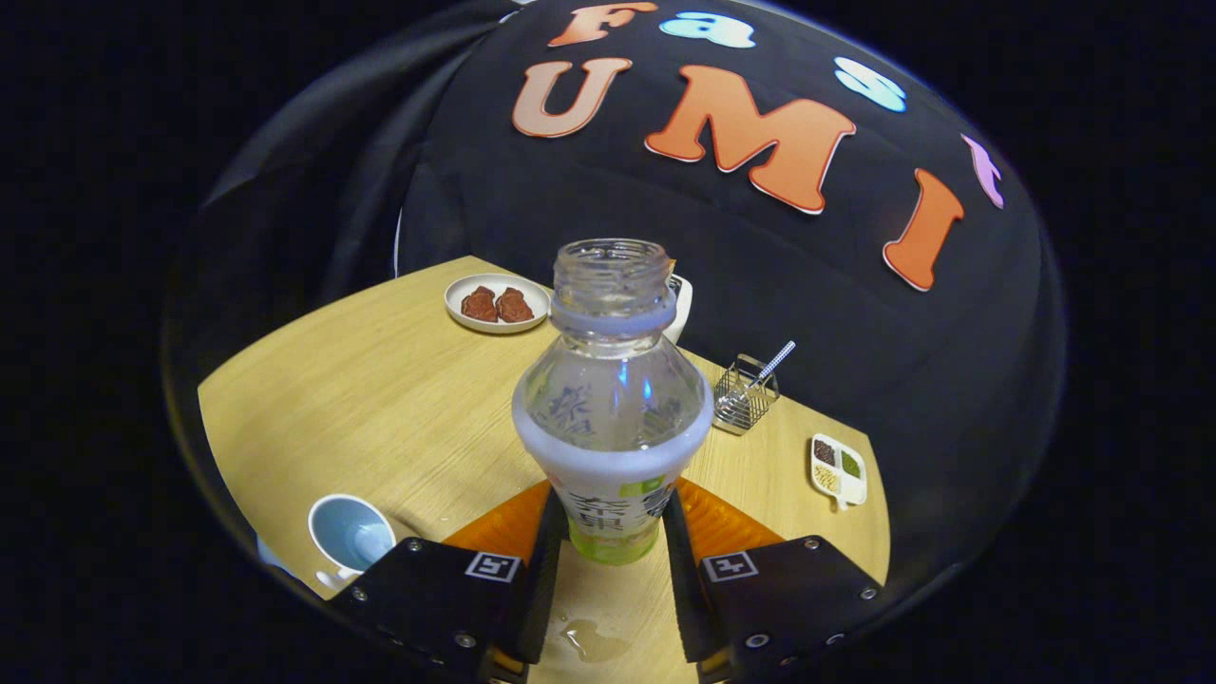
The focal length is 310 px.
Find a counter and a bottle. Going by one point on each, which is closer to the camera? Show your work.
Counter: at (399, 399), depth ≈ 32.1 cm
Bottle: at (613, 399), depth ≈ 7.7 cm
Compare the depths: 7.7 < 32.1
Closer: bottle
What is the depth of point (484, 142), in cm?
57.1
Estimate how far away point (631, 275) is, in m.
0.07
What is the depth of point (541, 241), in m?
0.66
